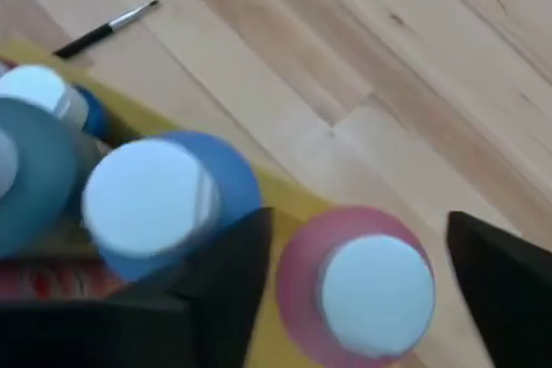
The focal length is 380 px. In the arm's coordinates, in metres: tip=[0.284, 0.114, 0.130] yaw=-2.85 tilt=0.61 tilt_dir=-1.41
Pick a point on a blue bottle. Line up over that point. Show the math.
Blue bottle: pixel (169, 205)
Where the gripper would land: (321, 241)
Gap right in the picture ≈ -0.048 m
Gap up in the picture ≈ 0.002 m
Picture right, in the arm's axes = (cos(yaw), sin(yaw)) = (cos(-2.85), sin(-2.85)) = (-0.958, -0.287)
Picture up, in the arm's axes = (-sin(yaw), cos(yaw)) = (0.287, -0.958)
Move = gap right × picture right + gap up × picture up = -0.048 × (-0.958, -0.287) + 0.002 × (0.287, -0.958) = (0.047, 0.012) m
Goal = tip + move = (0.284, 0.114) + (0.047, 0.012) = (0.331, 0.126) m
Length of the move = √(0.047² + 0.012²) = 0.049 m
Already lined up (within 0.02 m)? 0.049 ≥ 0.02, so no
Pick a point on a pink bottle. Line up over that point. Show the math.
Pink bottle: pixel (360, 287)
Where the gripper would land: (321, 241)
Gap right in the picture ≈ -0.004 m
Gap up in the picture ≈ -0.016 m
Picture right, in the arm's axes = (cos(yaw), sin(yaw)) = (cos(-2.85), sin(-2.85)) = (-0.958, -0.287)
Picture up, in the arm's axes = (-sin(yaw), cos(yaw)) = (0.287, -0.958)
Move = gap right × picture right + gap up × picture up = -0.004 × (-0.958, -0.287) + (-0.016) × (0.287, -0.958) = (-0.001, 0.016) m
Goal = tip + move = (0.284, 0.114) + (-0.001, 0.016) = (0.283, 0.130) m
Length of the move = √((-0.001)² + 0.016²) = 0.016 m
Already lined up (within 0.02 m)? 0.016 < 0.02, so yes
